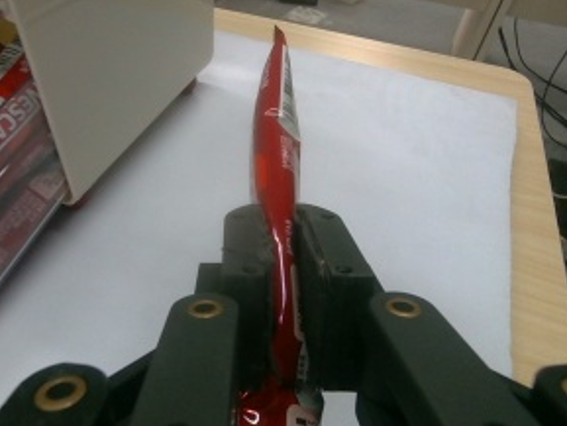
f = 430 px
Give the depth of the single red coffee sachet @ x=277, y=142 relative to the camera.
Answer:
0.119 meters
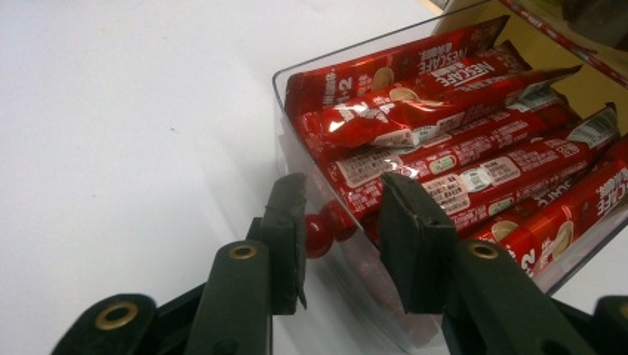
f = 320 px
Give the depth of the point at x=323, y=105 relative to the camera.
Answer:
0.144 meters
